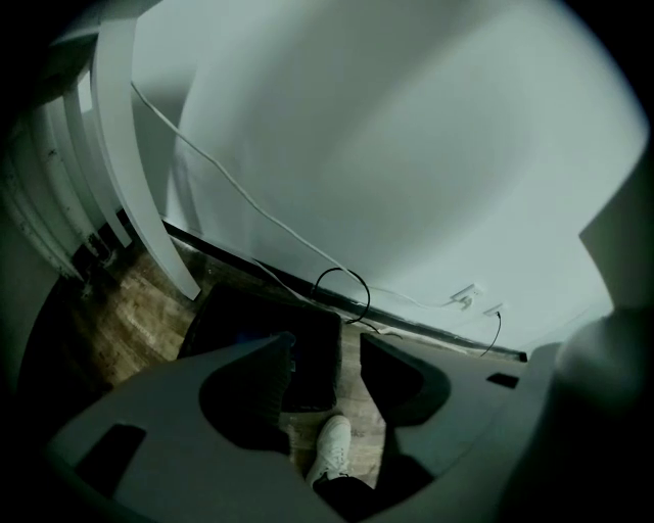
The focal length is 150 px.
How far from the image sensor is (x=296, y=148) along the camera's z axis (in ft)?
0.76

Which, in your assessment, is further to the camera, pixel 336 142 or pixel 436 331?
pixel 436 331

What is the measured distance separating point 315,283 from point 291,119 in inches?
18.23

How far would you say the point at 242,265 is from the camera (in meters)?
0.53

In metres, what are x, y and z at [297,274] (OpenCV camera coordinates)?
(-0.101, 0.045, 0.517)

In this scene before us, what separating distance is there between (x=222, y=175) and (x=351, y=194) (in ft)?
0.98

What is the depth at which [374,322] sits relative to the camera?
648mm

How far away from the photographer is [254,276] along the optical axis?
0.56m

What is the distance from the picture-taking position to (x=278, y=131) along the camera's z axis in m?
0.21

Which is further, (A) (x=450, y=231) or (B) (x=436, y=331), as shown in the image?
(B) (x=436, y=331)

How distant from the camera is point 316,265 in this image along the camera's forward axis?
0.46 m

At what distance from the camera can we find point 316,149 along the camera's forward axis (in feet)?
0.75

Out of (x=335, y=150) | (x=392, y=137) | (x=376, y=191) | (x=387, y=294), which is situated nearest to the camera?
(x=392, y=137)

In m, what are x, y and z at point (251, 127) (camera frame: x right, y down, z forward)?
(-0.136, -0.242, 0.209)

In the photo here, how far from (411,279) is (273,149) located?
0.47m

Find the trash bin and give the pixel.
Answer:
(236, 317)

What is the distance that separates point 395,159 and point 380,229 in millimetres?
147

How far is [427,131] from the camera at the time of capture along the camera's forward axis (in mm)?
167
